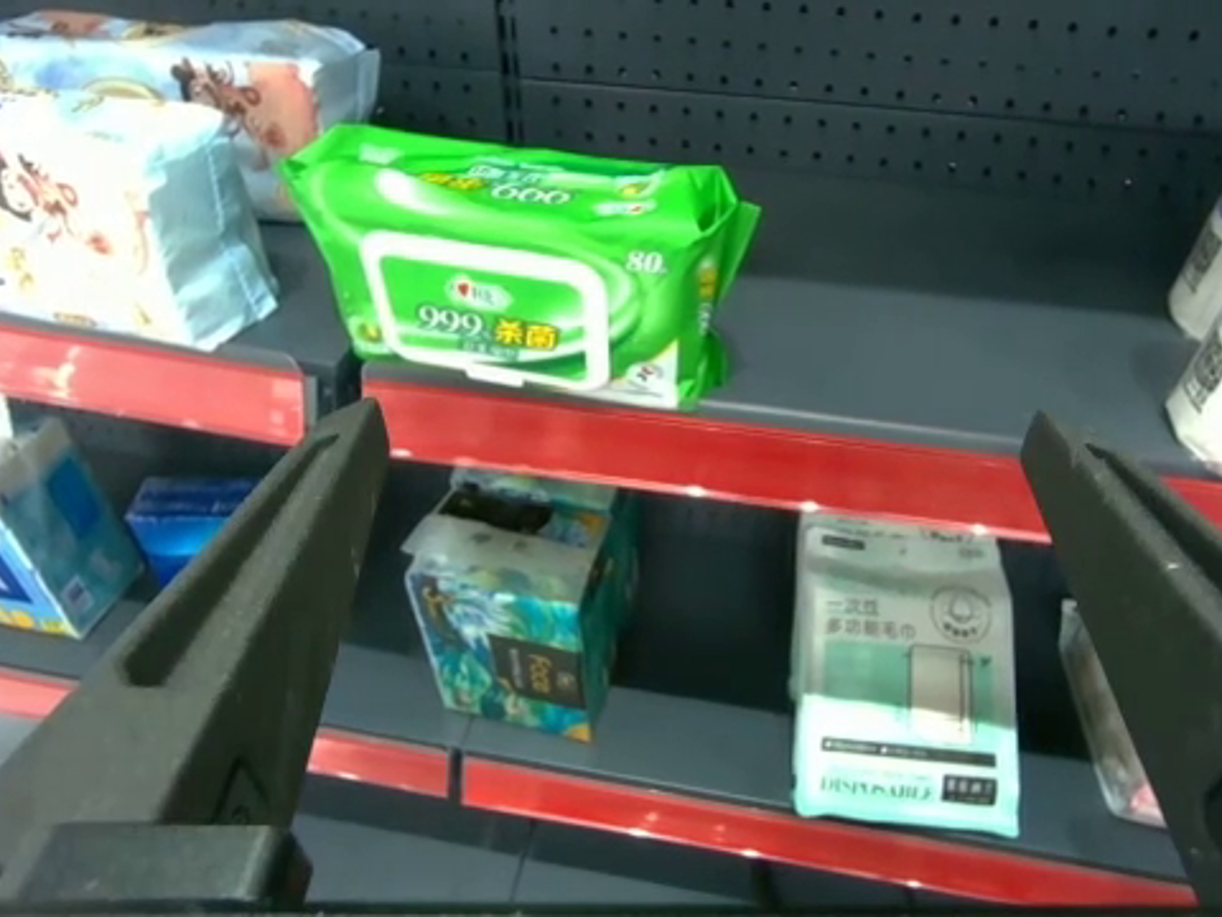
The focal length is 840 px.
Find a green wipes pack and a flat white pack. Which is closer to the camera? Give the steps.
Green wipes pack: pixel (518, 255), depth ~ 35.5 cm
Flat white pack: pixel (905, 666), depth ~ 69.3 cm
Comparison: 35.5 < 69.3
Closer to the camera: green wipes pack
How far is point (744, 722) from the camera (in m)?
0.78
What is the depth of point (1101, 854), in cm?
65.3
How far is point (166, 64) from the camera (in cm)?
47.8
